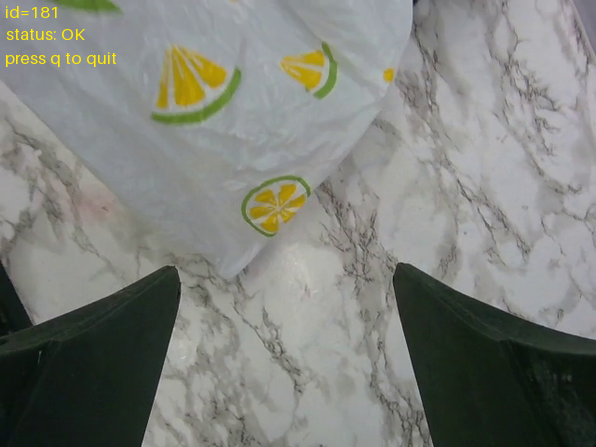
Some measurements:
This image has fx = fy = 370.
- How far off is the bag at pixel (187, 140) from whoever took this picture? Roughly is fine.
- 25 centimeters
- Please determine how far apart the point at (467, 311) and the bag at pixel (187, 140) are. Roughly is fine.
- 21 centimeters
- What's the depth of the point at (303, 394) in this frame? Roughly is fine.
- 39 centimeters
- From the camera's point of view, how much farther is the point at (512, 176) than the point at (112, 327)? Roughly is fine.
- 34 centimeters
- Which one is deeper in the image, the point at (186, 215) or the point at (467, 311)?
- The point at (186, 215)
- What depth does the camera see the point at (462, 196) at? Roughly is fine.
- 42 centimeters
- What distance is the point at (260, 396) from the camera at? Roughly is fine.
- 38 centimeters
